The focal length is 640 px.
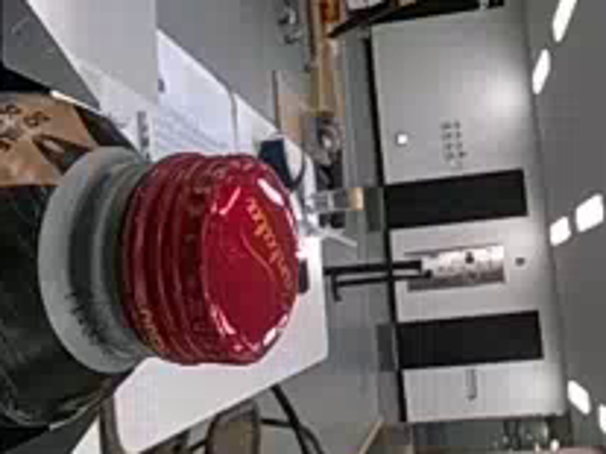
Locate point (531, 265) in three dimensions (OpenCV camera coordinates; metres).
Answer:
(3.562, 0.592, 9.587)

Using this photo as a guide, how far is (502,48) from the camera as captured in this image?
9.74 meters

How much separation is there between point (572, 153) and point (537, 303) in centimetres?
282.3

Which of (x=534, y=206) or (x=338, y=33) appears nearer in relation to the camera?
(x=338, y=33)

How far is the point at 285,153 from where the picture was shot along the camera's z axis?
144.9 cm

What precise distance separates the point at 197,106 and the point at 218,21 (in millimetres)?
2666

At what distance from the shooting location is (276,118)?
445.5cm

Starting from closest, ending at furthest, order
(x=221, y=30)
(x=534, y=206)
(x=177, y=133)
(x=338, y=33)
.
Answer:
(x=177, y=133), (x=221, y=30), (x=338, y=33), (x=534, y=206)

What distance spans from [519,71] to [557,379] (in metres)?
4.83

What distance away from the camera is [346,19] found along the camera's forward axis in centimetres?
659.7

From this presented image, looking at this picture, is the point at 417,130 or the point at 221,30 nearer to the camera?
the point at 221,30

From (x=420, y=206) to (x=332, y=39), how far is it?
13.715ft

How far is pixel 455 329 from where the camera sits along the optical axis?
9.87m

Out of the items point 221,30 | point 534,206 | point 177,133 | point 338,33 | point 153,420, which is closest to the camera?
point 153,420

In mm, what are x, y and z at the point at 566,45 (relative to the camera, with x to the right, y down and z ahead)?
(3151, -2173, 7393)

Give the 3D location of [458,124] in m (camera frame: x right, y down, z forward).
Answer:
(2.457, -1.613, 9.899)

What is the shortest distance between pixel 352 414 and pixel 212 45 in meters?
4.39

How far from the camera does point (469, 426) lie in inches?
384.57

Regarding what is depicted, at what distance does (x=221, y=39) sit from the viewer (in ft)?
11.87

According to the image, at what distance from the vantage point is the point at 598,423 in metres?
7.45

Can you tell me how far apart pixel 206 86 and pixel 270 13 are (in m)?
3.70

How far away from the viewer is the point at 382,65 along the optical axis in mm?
10220

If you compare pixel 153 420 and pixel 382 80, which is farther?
pixel 382 80
